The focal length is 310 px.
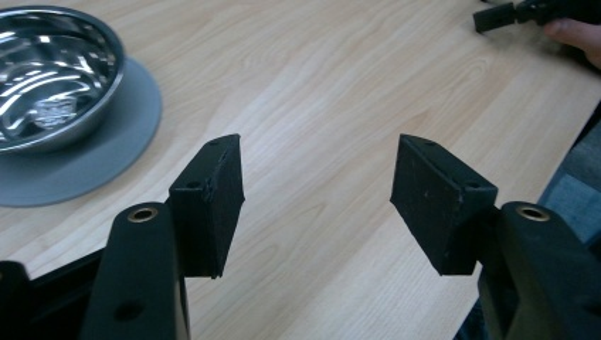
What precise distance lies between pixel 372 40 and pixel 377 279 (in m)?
0.259

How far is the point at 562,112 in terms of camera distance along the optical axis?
1.065ft

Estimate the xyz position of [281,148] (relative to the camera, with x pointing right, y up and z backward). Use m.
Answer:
(-0.017, 0.019, -0.263)

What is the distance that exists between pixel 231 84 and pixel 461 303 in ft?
0.862

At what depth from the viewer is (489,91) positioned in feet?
1.073

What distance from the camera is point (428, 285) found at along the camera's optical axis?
22.2 cm

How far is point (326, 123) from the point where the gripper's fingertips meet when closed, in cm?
17.8

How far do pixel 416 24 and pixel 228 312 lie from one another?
0.368 m

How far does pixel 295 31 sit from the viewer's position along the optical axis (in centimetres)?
33.7

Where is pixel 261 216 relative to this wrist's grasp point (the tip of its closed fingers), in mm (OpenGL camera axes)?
(-34, -39, -124)

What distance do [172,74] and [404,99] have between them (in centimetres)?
22.7

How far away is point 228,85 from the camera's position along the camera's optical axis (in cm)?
29.0

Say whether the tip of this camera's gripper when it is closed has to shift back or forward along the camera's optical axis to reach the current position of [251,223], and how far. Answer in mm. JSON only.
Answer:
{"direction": "forward", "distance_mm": 121}

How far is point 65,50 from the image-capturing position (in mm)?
256

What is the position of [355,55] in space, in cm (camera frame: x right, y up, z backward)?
(5.8, 12.3, -33.0)

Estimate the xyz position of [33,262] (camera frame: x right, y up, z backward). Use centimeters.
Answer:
(-17.5, -6.1, -20.0)

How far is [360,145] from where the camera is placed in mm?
273

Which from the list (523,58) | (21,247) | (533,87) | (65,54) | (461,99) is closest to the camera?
(21,247)

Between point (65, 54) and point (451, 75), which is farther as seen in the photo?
point (451, 75)

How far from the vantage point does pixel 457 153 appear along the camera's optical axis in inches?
11.07

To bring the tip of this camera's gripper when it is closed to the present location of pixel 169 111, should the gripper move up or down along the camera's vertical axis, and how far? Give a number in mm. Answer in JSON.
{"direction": "up", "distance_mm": 47}

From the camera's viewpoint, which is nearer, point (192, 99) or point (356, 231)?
point (356, 231)

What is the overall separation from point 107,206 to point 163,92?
0.113 meters

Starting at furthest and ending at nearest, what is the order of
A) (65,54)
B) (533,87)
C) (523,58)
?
(523,58) > (533,87) > (65,54)

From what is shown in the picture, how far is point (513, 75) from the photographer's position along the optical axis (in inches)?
13.57

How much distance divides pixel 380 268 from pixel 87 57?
0.294m

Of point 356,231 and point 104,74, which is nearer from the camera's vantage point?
point 356,231
